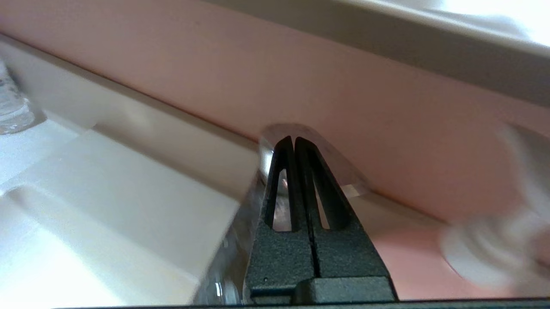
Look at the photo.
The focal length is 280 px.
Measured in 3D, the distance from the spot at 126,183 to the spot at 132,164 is 3.0 centimeters.
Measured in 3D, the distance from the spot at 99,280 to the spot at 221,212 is 17.3 centimeters.
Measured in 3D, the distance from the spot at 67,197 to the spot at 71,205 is 1.5 centimeters.
